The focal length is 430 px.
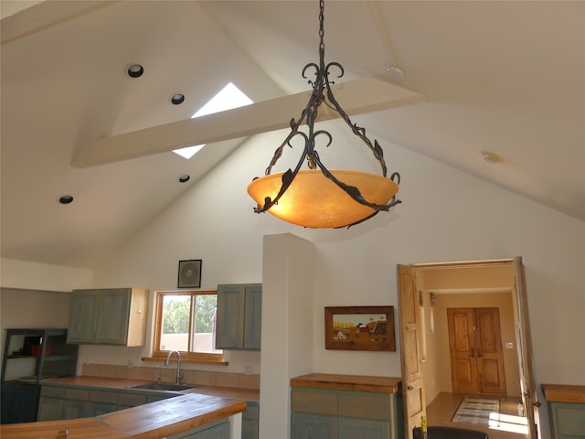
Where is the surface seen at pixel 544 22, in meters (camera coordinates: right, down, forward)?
(0.93, -0.73, 1.57)

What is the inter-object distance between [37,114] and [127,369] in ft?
11.7

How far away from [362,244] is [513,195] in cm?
161

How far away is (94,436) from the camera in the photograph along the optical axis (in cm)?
221

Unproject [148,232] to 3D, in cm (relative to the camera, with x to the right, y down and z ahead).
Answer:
(-211, 19, 623)

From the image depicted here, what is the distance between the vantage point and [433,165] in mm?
4648

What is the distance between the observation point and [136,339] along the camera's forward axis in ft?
18.7

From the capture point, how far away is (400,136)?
4430 millimetres

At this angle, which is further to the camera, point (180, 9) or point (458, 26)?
point (180, 9)

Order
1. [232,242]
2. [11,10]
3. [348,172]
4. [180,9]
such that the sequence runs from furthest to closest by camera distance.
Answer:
1. [232,242]
2. [180,9]
3. [11,10]
4. [348,172]

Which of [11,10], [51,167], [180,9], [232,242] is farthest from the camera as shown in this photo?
[232,242]

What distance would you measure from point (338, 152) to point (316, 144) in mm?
315

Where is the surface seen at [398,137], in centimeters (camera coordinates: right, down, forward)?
(112, -87, 454)

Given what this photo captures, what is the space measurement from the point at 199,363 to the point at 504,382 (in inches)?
276

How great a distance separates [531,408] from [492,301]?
655 cm

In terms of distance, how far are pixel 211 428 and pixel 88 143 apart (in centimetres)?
323

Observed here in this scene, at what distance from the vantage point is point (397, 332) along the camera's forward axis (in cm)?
446

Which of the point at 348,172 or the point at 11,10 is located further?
the point at 11,10

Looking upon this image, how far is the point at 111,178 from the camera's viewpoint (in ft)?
16.9

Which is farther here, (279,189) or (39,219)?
(39,219)

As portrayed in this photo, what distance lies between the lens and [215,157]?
583 centimetres

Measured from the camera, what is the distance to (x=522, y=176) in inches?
138

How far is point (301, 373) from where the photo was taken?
4453mm
